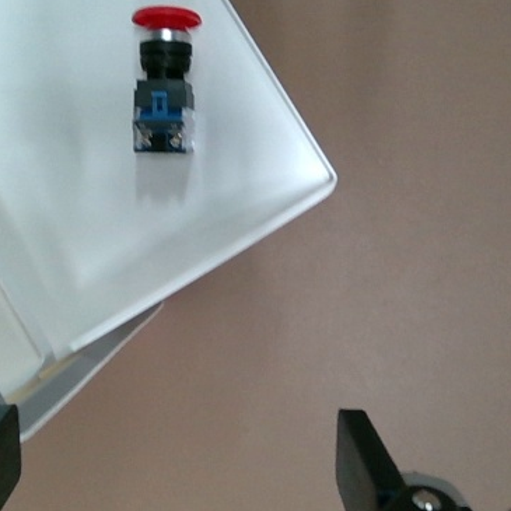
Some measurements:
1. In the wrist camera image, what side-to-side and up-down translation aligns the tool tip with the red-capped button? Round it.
2 cm left / 16 cm up.
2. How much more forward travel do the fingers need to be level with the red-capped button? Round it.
15 cm.
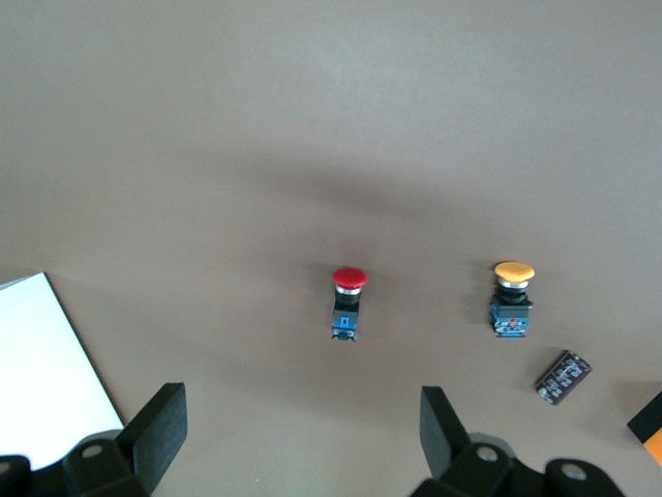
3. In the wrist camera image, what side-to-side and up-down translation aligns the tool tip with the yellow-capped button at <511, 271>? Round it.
20 cm right / 1 cm up.
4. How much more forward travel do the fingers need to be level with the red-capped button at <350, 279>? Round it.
28 cm.
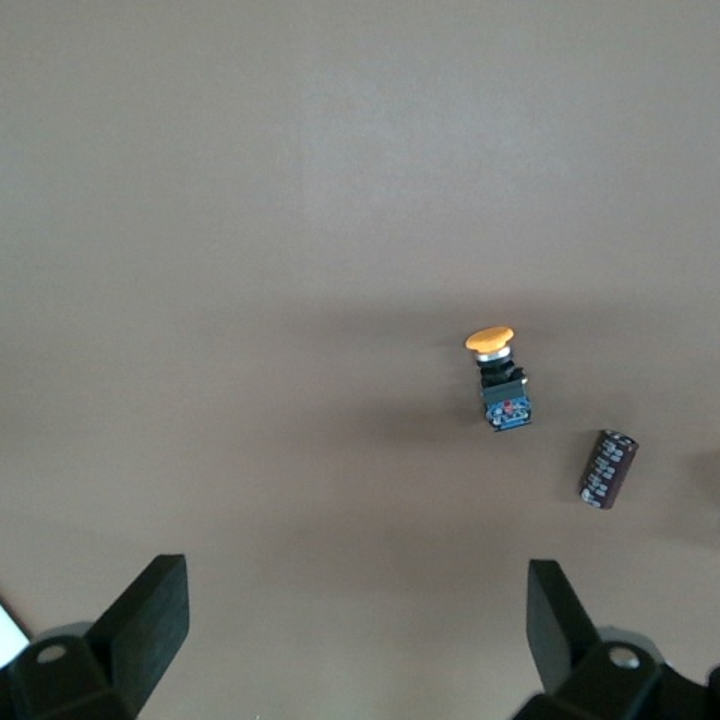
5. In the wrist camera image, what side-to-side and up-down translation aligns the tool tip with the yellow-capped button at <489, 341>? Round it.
8 cm right / 4 cm up.
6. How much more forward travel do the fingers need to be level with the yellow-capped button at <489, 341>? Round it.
30 cm.
